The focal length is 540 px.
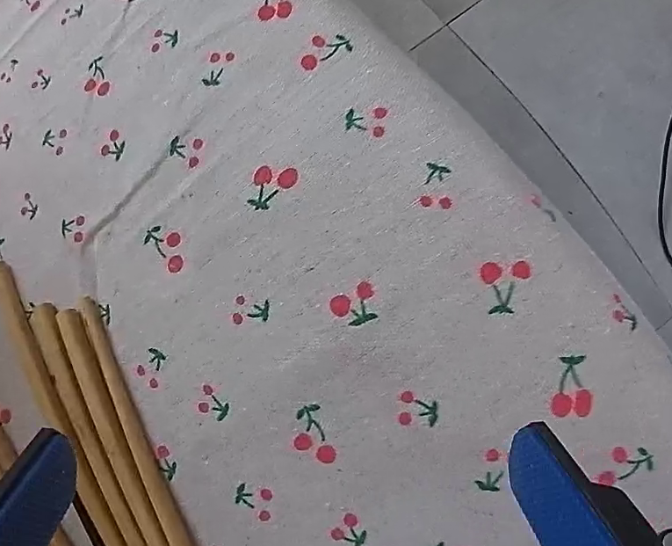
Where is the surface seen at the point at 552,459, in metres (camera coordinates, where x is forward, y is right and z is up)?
(0.094, 0.042, -0.035)

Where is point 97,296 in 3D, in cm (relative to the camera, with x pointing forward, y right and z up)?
(18.0, -8.5, -0.8)

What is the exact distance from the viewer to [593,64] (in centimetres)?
38.7

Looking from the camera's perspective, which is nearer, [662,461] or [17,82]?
[662,461]

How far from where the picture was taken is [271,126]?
167 millimetres

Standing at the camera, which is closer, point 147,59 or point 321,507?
point 321,507

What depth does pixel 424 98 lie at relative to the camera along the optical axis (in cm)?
15.8

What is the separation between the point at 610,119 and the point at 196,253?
1.176ft

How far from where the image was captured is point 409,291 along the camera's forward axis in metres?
0.152

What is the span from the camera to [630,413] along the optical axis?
0.436 feet

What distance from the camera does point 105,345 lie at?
0.176 m

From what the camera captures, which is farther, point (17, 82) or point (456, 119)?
point (17, 82)

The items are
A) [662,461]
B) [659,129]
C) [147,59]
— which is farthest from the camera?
[659,129]

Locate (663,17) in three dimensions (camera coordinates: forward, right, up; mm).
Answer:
(371, 290, 222)

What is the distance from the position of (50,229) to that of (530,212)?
0.170 meters

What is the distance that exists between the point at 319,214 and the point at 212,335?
0.051m

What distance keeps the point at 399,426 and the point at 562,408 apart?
47 mm

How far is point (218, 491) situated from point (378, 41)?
0.155 meters

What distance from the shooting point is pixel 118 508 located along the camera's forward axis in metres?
0.168

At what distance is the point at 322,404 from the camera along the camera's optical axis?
0.157 metres

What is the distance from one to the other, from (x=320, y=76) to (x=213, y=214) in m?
0.056

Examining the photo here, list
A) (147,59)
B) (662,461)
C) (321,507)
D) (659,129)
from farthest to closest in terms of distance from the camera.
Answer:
(659,129)
(147,59)
(321,507)
(662,461)

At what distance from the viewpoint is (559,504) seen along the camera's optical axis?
0.089m
